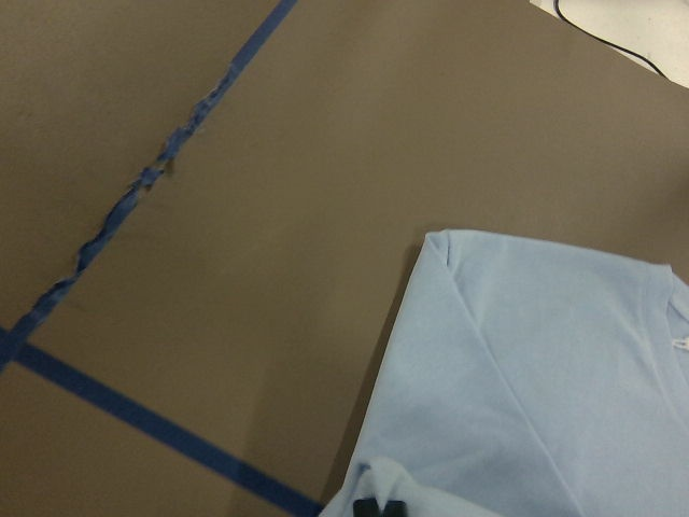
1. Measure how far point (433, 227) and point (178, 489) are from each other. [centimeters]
The distance is about 20.1 centimeters.
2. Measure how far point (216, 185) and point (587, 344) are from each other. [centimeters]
The distance is about 24.2 centimeters.
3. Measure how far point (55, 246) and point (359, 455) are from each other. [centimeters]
The distance is about 19.0 centimeters.
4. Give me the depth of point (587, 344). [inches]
Point (587, 344) sits about 12.0 inches away.
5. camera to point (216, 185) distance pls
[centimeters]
The depth is 29.1 centimeters.
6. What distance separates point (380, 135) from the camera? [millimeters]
329 millimeters or so.
